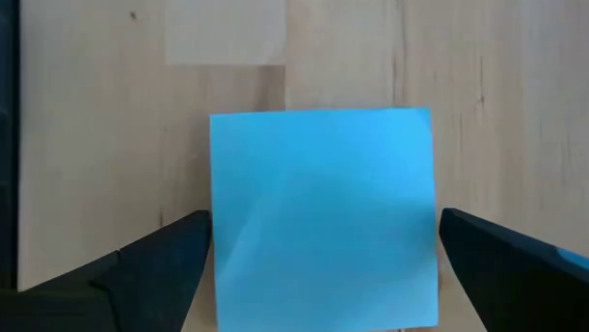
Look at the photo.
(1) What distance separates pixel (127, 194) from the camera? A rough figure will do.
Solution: 0.11 m.
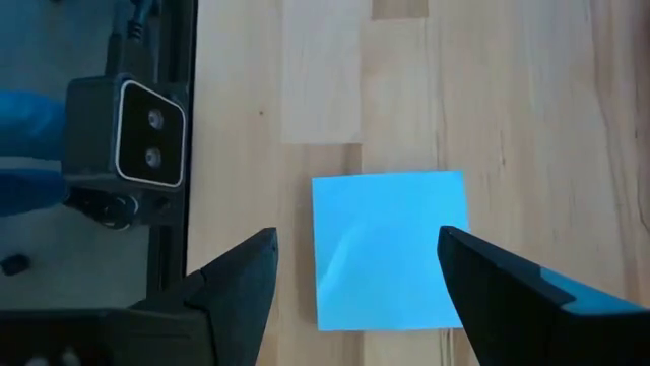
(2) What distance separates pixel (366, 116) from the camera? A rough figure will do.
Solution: 0.17 m.
